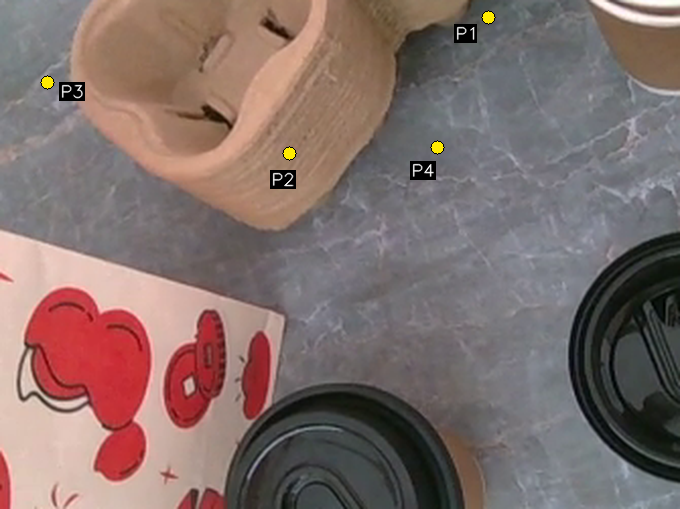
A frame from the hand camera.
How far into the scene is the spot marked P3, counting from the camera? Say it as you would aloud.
four hundred ninety-three millimetres
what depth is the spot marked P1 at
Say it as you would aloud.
three hundred eighty-six millimetres
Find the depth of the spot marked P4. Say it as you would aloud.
three hundred eighty-three millimetres
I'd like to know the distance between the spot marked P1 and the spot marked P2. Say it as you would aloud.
one hundred thirty-eight millimetres
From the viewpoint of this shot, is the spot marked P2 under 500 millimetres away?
yep
